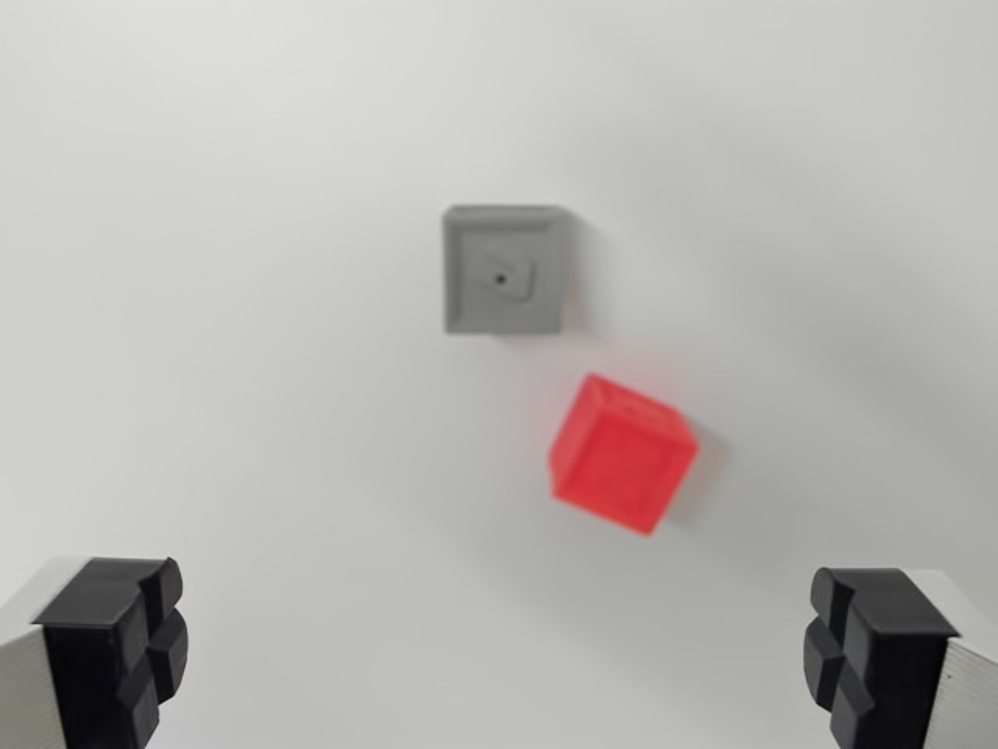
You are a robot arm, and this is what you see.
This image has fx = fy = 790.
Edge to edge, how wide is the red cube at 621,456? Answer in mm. approximately 66 mm
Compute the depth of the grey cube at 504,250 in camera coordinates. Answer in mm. approximately 356 mm
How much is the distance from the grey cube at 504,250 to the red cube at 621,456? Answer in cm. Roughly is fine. approximately 11 cm
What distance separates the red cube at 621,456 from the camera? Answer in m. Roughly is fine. approximately 0.38 m
